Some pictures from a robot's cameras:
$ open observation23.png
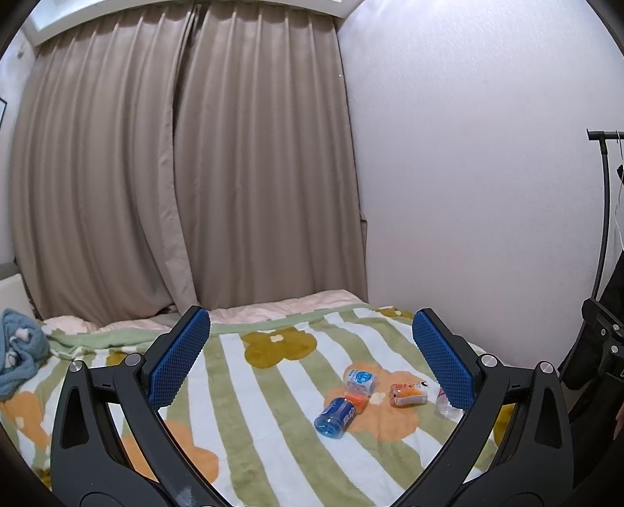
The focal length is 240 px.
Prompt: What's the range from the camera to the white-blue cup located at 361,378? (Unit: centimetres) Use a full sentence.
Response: The depth of the white-blue cup located at 361,378 is 52.0 centimeters.

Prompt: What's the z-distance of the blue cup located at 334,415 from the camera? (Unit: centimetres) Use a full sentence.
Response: From the look of it, the blue cup located at 334,415 is 41.4 centimeters from the camera.

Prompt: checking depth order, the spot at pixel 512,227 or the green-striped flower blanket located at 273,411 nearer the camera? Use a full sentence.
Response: For the spot at pixel 512,227 versus the green-striped flower blanket located at 273,411, closer to the camera is the green-striped flower blanket located at 273,411.

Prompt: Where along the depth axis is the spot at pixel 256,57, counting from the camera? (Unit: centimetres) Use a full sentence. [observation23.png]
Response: The depth of the spot at pixel 256,57 is 115.3 centimeters.

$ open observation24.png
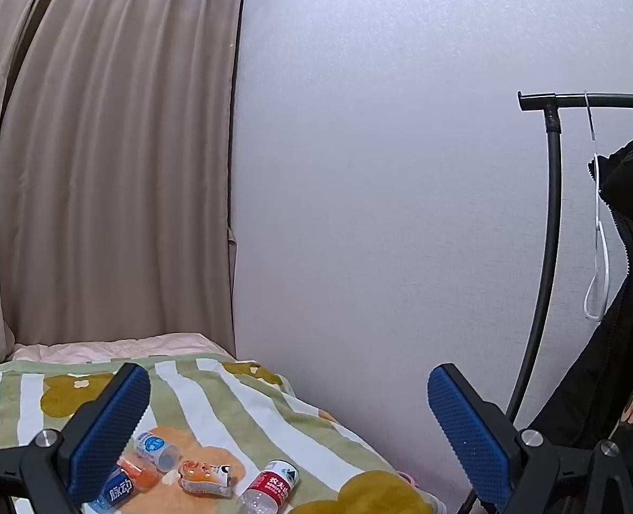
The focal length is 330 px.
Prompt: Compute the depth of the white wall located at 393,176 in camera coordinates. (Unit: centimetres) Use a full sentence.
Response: From the lens, the white wall located at 393,176 is about 72.9 centimeters away.

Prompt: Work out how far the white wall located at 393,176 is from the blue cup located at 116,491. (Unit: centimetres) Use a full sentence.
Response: Measured point to point, the white wall located at 393,176 and the blue cup located at 116,491 are 83.5 centimeters apart.

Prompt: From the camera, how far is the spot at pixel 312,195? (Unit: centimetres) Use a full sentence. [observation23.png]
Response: Seen from the camera, the spot at pixel 312,195 lies at a depth of 132.3 centimeters.

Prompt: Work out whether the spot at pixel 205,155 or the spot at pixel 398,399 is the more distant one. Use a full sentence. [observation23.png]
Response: Between the spot at pixel 205,155 and the spot at pixel 398,399, the one lying at greater depth is the spot at pixel 205,155.

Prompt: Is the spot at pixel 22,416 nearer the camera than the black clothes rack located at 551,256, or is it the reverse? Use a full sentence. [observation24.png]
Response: Checking the spot at pixel 22,416 against the black clothes rack located at 551,256, the one with less depth is the black clothes rack located at 551,256.

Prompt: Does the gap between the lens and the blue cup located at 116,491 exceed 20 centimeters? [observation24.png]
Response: Yes.

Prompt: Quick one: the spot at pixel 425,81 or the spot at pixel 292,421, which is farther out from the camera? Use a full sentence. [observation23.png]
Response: Checking the spot at pixel 292,421 against the spot at pixel 425,81, the farther from the camera turns out to be the spot at pixel 425,81.

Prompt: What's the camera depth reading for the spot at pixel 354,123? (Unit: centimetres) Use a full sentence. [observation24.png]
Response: In camera coordinates, the spot at pixel 354,123 has a depth of 81.4 centimeters.

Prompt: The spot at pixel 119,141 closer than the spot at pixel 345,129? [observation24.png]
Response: No.

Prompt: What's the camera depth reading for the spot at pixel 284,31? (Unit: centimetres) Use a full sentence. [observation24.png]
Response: In camera coordinates, the spot at pixel 284,31 has a depth of 104.7 centimeters.

